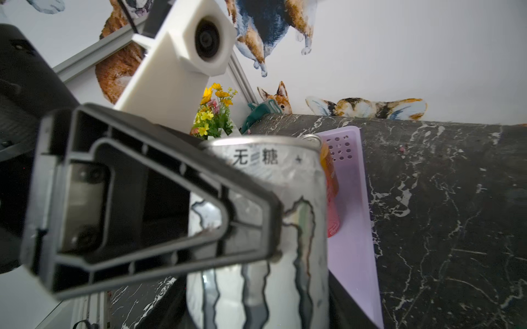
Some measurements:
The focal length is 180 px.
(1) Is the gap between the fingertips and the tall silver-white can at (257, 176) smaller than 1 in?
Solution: No.
